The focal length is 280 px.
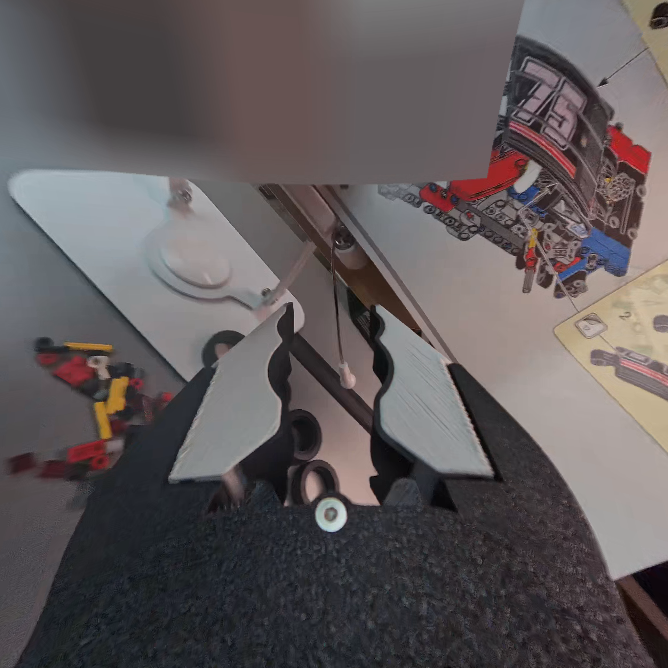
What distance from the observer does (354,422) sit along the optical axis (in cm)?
31.3

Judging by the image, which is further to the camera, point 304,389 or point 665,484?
point 304,389

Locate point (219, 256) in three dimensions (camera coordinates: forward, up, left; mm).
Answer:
(285, 79, 117)

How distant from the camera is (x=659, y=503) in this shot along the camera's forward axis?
121 millimetres

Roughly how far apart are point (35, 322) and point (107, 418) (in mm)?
75

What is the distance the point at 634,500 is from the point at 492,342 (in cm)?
8.8

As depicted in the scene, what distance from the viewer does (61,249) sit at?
0.673 feet

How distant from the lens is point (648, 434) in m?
0.130

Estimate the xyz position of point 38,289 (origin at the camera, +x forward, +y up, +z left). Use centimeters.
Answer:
(18.5, 2.9, 19.5)

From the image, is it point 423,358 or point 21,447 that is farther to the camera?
point 21,447

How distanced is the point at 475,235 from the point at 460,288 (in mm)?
25

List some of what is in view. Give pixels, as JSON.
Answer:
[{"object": "booklet page", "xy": [488, 379]}]

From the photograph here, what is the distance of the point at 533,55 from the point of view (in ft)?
0.350

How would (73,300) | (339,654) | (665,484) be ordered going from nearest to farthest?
(339,654) < (665,484) < (73,300)

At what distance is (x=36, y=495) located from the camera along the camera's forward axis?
14.2 centimetres

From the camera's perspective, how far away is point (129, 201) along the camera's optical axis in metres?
0.260

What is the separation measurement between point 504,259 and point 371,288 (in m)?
0.062

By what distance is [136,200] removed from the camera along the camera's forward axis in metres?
0.266
